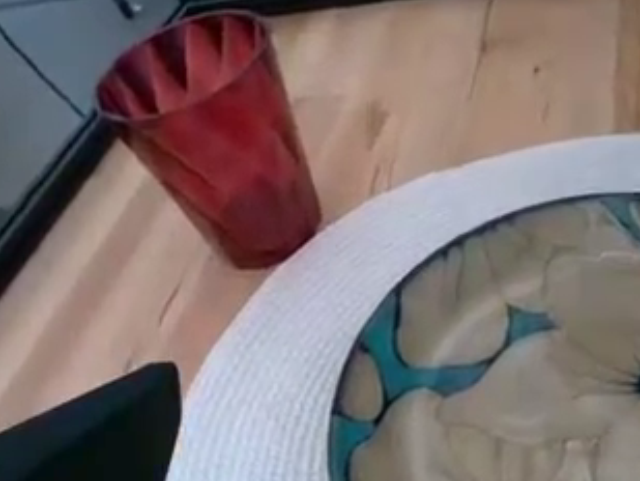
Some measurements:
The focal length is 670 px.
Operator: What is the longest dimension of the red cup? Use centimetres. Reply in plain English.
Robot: It measures roughly 13.3 cm.
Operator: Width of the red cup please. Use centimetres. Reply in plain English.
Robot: My estimate is 7.9 cm.
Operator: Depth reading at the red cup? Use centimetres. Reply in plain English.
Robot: It's roughly 31.5 cm from the lens.
